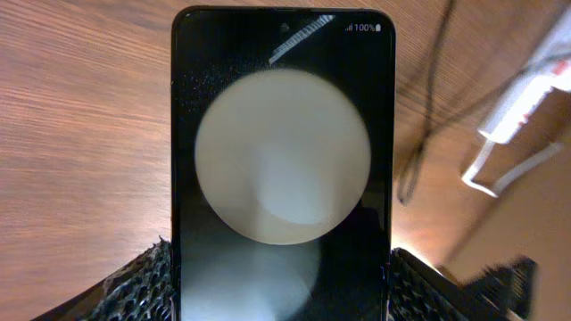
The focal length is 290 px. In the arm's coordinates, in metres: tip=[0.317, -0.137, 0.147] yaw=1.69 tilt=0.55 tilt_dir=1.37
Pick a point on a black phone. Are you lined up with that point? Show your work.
Black phone: pixel (282, 68)
Where the gripper would land: (283, 263)
Gap right in the image ≈ 0.013 m
Gap up in the image ≈ 0.055 m
Image right, in the arm's axes = (cos(yaw), sin(yaw)) = (cos(1.69), sin(1.69)) = (-0.119, 0.993)
Image up, in the arm's axes = (-sin(yaw), cos(yaw)) = (-0.993, -0.119)
Move = gap right × image right + gap up × image up = 0.013 × (-0.119, 0.993) + 0.055 × (-0.993, -0.119) = (-0.056, 0.006) m
Goal = tip + move = (0.317, -0.137) + (-0.056, 0.006) = (0.261, -0.131) m
Length of the move = √((-0.056)² + 0.006²) = 0.056 m
Lined up (within 0.02 m)? 0.056 ≥ 0.02, so no
